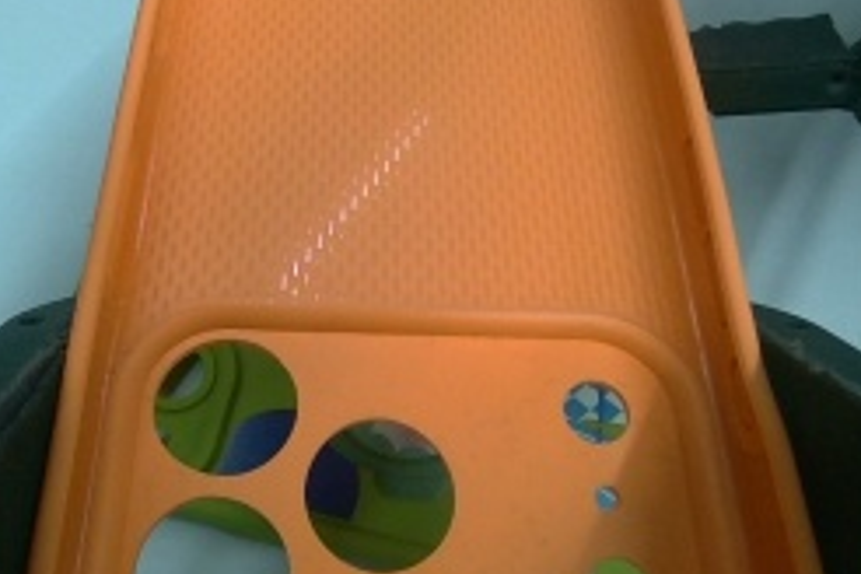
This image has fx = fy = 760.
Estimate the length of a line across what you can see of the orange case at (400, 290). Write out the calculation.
True span: about 6.9 cm
Edges: (82, 290), (743, 290)
Span in pixels = 743 - 82 = 661 px
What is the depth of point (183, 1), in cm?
10.3
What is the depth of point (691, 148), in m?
0.088
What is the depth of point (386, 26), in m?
0.103
